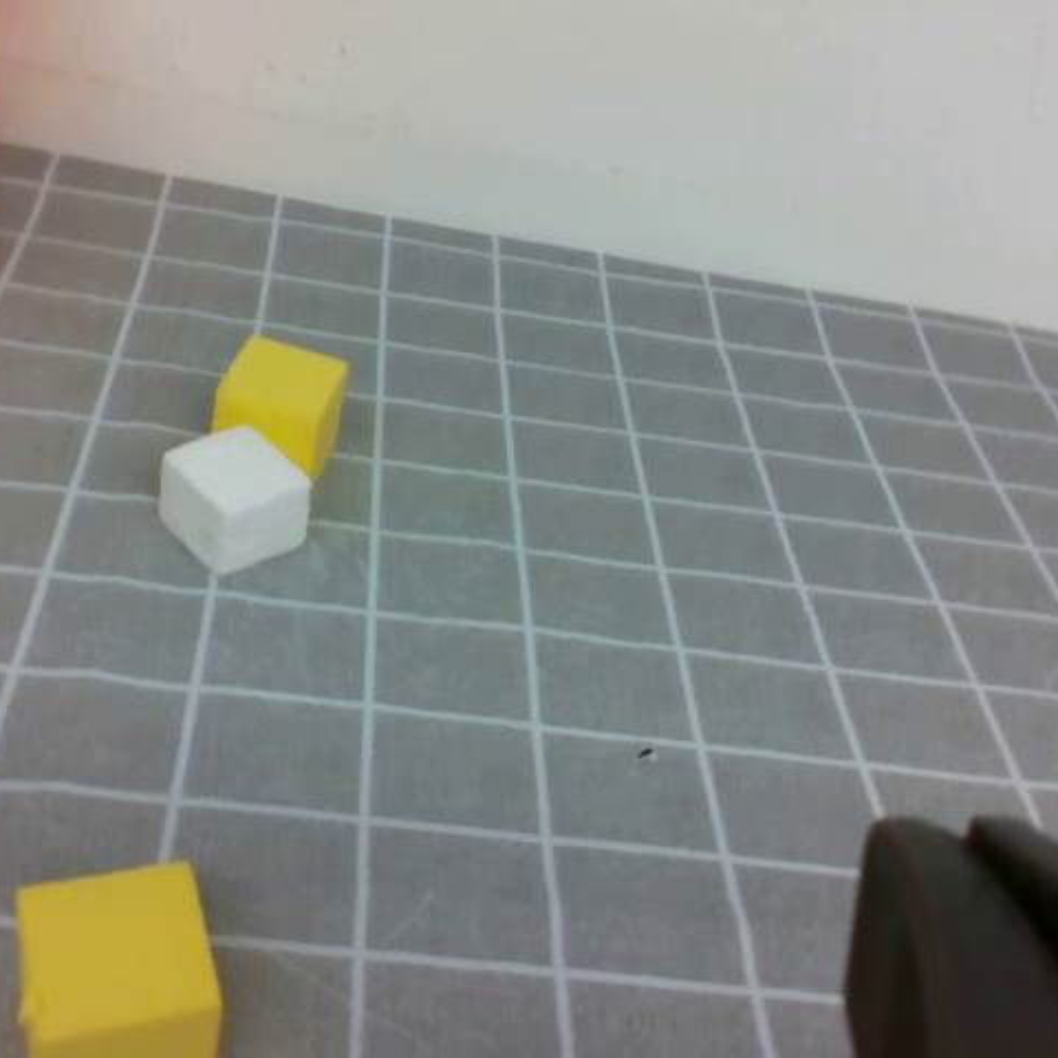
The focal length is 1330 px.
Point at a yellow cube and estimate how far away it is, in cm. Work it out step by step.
Location: (117, 964)
Edge pixels: (24, 963), (213, 959)
Apparent size = √((213 − 24)² + (963 − 959)²) = 189 px
Actual size ≈ 3.7 cm
Distance = focal length × actual size / apparent size = 1330 × 3.7 / 189 = 26.0 cm
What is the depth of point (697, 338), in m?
0.584
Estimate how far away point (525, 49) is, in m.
0.573
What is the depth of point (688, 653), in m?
0.426
